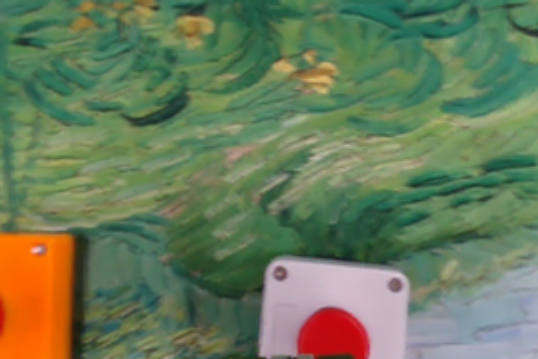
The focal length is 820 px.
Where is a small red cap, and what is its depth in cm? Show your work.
Pixel: (333, 336)
Endpoints: (300, 328), (368, 339)
Apparent size = √((368 - 300)² + (339 - 328)²) = 69 px
Actual size ≈ 3.3 cm
Depth = focal length · actual size / apparent size = 820 · 3.3 / 69 = 39.2 cm
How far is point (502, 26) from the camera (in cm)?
48.6
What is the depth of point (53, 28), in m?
0.50
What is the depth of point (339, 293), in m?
0.41
